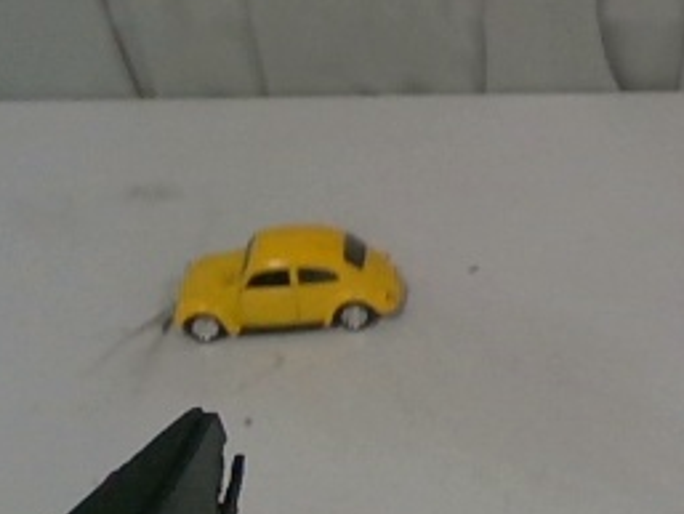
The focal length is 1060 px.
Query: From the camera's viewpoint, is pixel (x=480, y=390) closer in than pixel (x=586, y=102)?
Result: Yes
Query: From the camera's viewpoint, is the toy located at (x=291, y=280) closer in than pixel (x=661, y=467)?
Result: No
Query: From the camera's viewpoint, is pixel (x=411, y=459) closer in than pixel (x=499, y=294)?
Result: Yes
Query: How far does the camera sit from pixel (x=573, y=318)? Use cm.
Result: Roughly 51.6 centimetres.
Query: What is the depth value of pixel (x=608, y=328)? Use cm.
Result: Close to 50.8 centimetres.
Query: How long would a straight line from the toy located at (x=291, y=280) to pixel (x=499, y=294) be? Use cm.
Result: approx 11.0 centimetres
